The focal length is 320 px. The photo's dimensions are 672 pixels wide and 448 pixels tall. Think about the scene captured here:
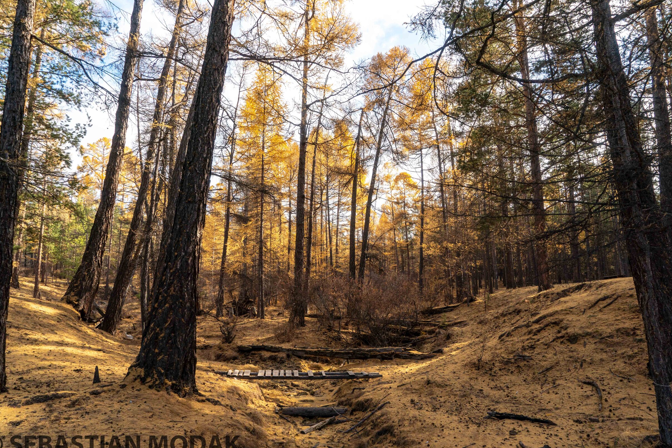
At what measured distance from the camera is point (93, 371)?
503 centimetres

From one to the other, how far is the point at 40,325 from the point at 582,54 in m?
10.5

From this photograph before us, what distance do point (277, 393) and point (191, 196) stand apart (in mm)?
4439

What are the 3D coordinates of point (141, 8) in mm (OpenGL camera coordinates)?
(-5930, 6564, -9889)

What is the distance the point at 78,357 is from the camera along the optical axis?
568cm

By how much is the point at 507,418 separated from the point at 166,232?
6.82 meters

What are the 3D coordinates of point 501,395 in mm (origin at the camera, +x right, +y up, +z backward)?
(2604, -2707, -5087)

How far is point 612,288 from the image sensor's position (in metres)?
6.87

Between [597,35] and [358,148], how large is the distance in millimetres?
3447

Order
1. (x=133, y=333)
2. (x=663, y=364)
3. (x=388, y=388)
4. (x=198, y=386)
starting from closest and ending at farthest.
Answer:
(x=663, y=364), (x=198, y=386), (x=388, y=388), (x=133, y=333)

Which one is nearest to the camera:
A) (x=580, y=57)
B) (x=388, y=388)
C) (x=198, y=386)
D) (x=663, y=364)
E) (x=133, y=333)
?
(x=663, y=364)

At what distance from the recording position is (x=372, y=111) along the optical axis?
4451 mm

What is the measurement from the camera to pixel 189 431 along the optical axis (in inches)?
131

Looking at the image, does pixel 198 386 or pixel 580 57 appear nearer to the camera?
pixel 580 57

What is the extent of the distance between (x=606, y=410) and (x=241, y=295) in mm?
17098

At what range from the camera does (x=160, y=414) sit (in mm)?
3509

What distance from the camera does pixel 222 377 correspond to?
578cm

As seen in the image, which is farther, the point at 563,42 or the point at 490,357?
the point at 490,357

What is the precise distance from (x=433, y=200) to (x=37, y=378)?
16.8 meters

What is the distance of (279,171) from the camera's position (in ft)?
60.6

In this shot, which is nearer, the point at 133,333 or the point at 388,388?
the point at 388,388

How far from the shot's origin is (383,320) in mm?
10353

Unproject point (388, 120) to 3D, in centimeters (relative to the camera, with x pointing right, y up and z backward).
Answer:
(85, 169, -530)
